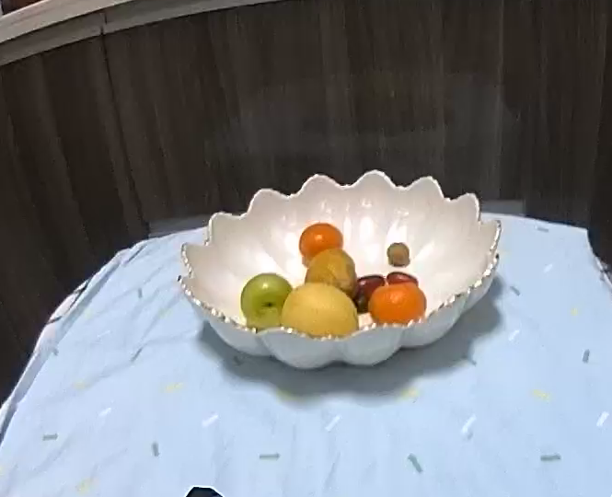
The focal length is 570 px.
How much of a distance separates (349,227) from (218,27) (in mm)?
349

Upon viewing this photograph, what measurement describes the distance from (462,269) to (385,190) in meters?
0.137

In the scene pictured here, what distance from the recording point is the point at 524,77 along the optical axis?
2.248ft

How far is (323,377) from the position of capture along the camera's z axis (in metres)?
0.431

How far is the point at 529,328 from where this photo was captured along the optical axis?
17.29 inches

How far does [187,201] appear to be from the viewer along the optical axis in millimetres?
854

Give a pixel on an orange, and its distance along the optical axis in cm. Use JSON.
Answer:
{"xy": [398, 301], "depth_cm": 44.0}

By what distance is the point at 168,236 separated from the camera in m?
0.693

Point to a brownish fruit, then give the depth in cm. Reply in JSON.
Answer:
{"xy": [331, 269], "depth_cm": 48.8}

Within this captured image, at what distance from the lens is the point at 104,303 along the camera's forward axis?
1.888 feet

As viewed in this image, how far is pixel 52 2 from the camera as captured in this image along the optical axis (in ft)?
2.316

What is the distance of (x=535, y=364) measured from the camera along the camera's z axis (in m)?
0.400

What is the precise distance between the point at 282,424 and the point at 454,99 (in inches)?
19.88

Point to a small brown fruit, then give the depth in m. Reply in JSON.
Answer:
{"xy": [398, 255], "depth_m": 0.545}

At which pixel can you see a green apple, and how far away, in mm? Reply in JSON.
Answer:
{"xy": [267, 299], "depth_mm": 468}

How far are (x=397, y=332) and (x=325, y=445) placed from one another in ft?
0.300

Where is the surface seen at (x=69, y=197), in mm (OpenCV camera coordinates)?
(-391, -94, 879)

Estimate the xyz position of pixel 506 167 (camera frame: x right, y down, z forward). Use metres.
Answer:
(0.272, -0.117, 0.750)

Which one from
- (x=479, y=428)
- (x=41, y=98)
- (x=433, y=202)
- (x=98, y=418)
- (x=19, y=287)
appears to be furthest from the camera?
(x=19, y=287)

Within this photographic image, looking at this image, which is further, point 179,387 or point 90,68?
point 90,68

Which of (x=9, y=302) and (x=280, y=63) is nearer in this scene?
(x=280, y=63)
